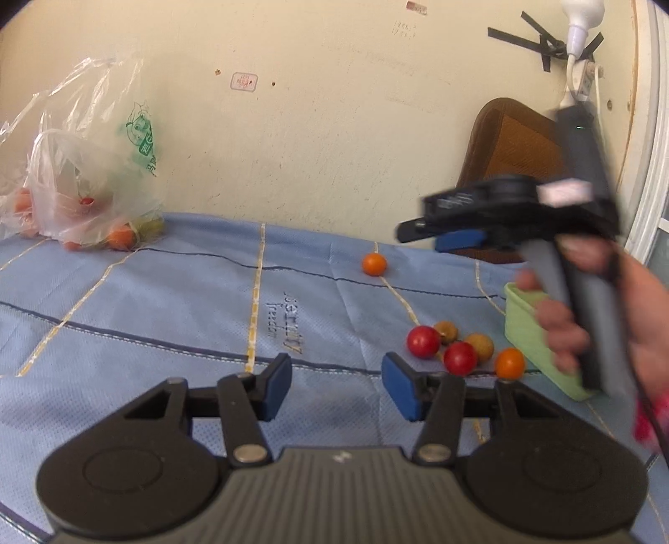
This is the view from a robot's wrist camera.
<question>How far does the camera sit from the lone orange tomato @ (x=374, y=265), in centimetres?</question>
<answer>40.5</answer>
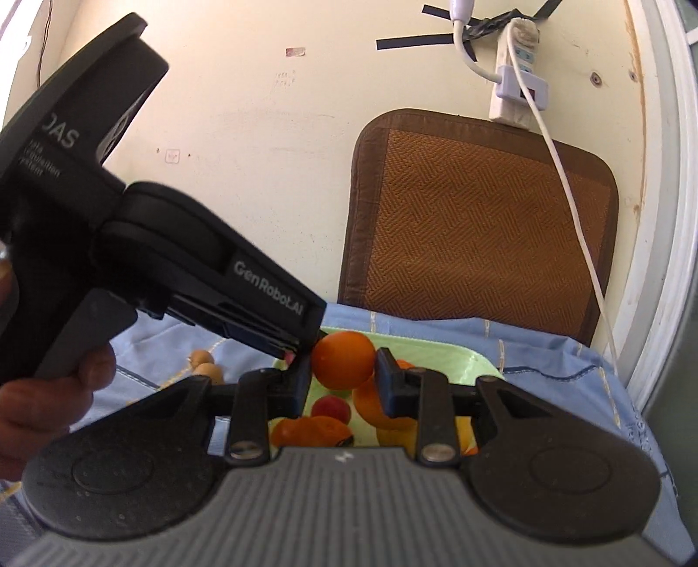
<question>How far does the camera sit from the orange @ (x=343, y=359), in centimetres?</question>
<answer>12.9</answer>
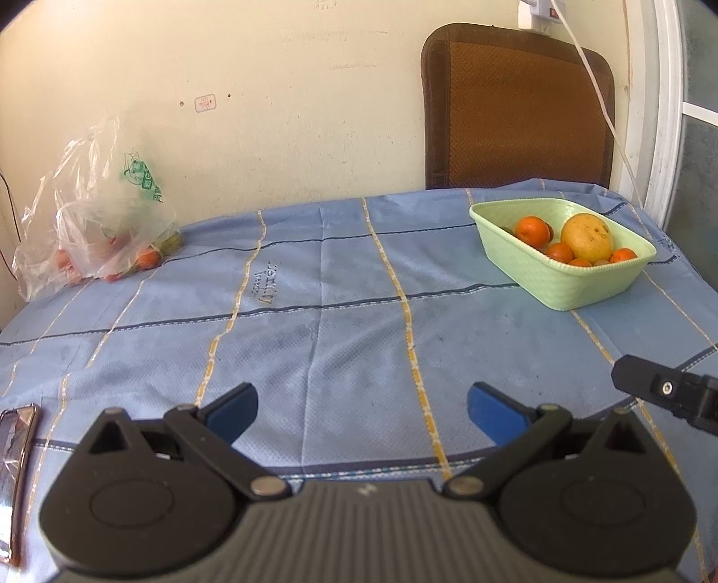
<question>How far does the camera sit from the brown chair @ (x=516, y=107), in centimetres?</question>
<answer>41.3</answer>
